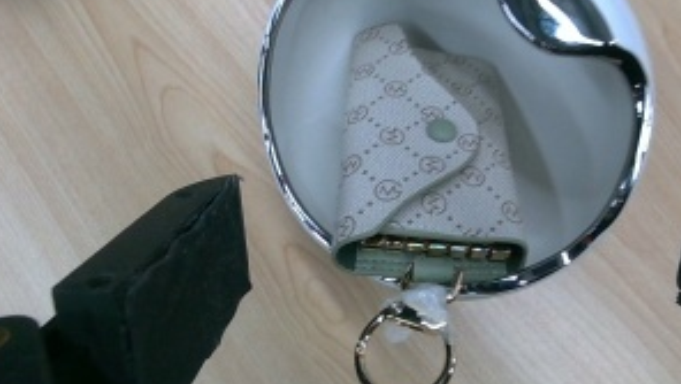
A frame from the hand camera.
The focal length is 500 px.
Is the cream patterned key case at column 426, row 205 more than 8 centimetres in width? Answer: no
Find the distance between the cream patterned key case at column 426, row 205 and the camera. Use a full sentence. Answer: The cream patterned key case at column 426, row 205 appears at a camera distance of 0.159 metres.
